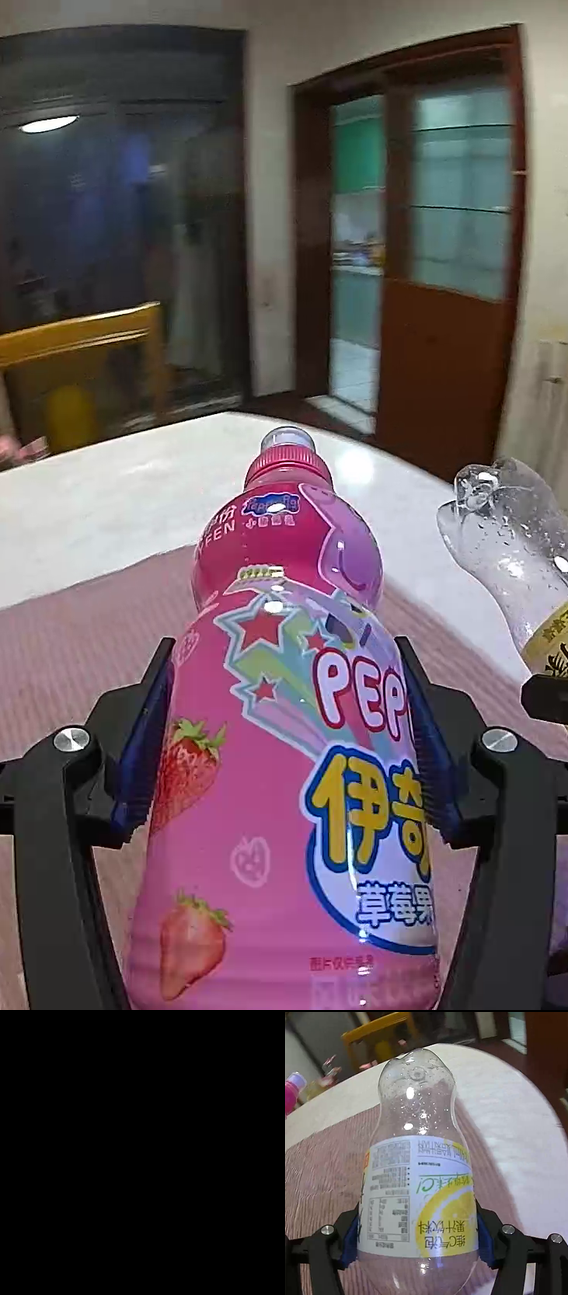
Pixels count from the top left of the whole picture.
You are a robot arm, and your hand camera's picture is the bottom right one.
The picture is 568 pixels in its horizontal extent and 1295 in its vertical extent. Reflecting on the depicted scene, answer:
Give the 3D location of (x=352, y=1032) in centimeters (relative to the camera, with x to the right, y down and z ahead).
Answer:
(-38.9, -64.6, 70.8)

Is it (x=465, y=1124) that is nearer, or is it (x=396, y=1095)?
(x=396, y=1095)

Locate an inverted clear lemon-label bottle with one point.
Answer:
[418, 1178]

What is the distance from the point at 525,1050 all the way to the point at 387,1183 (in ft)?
8.673

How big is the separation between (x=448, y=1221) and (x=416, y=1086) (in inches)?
3.08

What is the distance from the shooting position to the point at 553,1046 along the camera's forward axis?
3.796 feet

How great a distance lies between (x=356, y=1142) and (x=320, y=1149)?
13.5 centimetres

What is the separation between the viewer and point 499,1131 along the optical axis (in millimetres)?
303

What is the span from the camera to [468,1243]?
0.067 metres

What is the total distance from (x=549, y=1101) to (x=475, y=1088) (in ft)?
4.405

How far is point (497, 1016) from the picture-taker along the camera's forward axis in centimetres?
190.3

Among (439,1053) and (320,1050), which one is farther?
(320,1050)

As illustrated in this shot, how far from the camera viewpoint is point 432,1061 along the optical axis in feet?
0.371

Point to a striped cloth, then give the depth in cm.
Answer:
(320, 1172), 37.1 cm

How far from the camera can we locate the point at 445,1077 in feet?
0.366

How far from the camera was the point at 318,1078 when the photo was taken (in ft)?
5.061

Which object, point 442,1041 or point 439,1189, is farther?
point 442,1041

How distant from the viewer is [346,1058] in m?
1.519

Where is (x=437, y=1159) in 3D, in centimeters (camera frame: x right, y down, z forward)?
(0.5, 0.2, 7.5)
